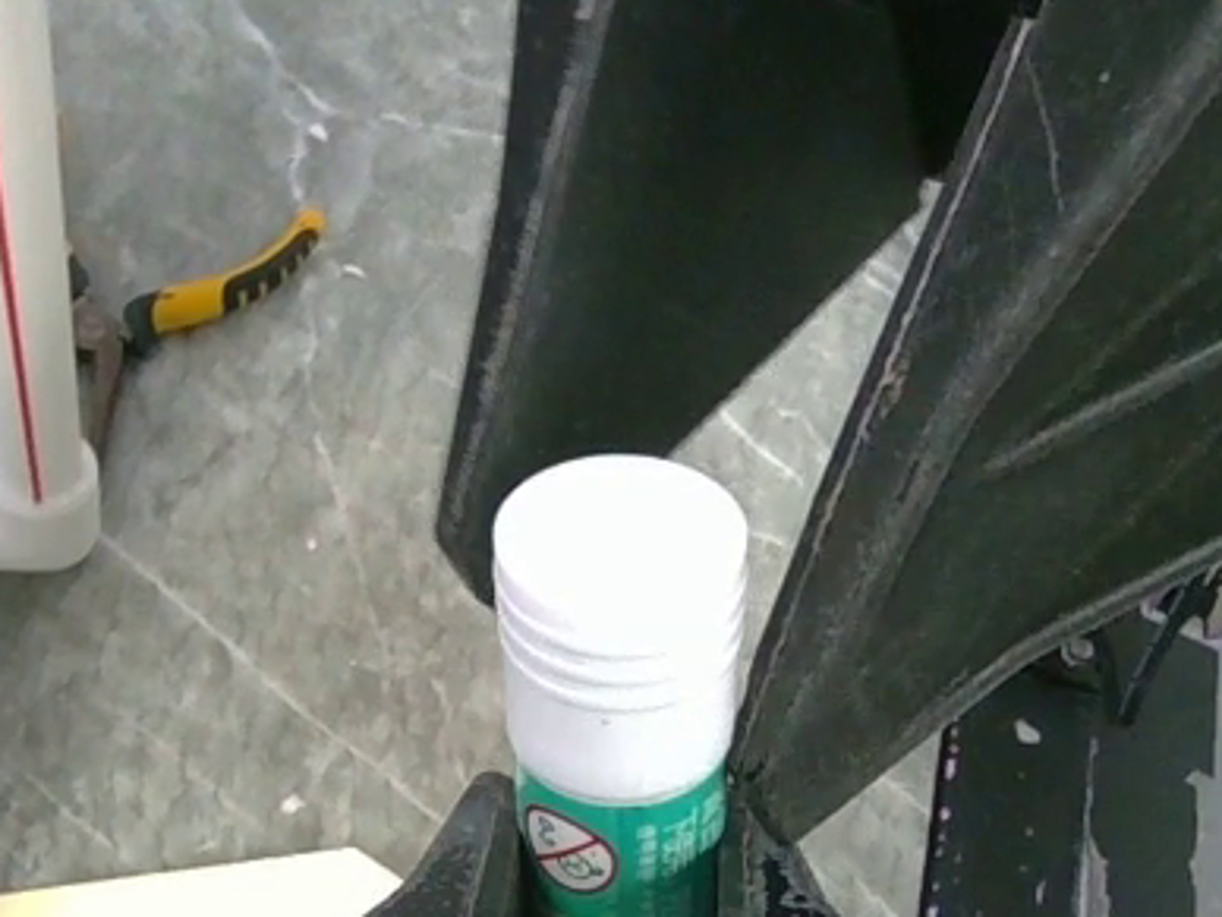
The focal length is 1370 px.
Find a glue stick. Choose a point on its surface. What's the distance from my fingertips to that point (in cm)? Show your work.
Where the fingertips would meet: at (643, 808), depth ~ 14.9 cm
Glue stick: at (622, 530), depth ~ 10.3 cm
Ahead = object depth - fingertip depth = 10.3 - 14.9 = -4.6 cm
Right of the fingertips ~ 0.0 cm
Down from the fingertips ~ -2.6 cm
Distance = sqrt(ahead**2 + right**2 + down**2) = sqrt((-4.6)**2 + 0.0**2 + (-2.6)**2) = 5.3 cm
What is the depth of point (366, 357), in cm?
53.0
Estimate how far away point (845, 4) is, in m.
0.147
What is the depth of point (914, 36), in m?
0.154
